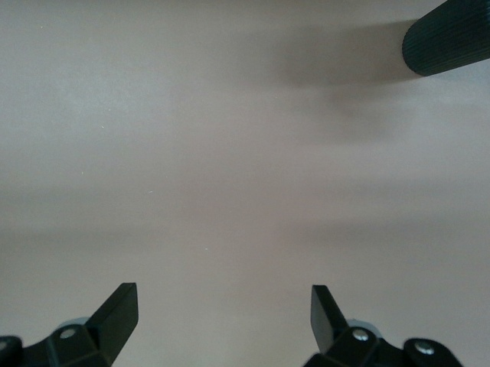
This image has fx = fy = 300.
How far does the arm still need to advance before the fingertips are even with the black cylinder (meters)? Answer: 0.24 metres.
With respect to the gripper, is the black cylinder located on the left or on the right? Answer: Right.
